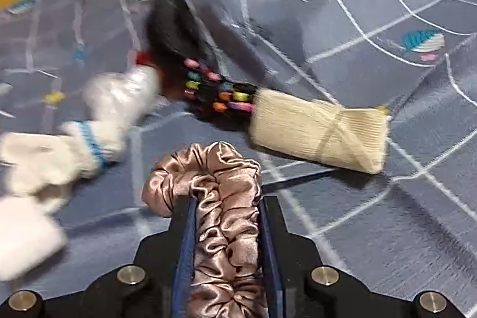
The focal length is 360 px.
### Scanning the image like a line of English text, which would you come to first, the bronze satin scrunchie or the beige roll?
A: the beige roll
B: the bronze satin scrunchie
B

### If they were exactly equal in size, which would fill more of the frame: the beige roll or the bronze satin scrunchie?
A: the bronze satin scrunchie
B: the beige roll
A

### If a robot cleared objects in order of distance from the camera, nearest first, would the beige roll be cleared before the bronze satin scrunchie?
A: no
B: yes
A

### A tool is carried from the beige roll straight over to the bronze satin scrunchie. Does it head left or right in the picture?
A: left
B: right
A

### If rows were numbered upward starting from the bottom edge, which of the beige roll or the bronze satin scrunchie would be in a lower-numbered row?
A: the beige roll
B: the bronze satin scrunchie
B

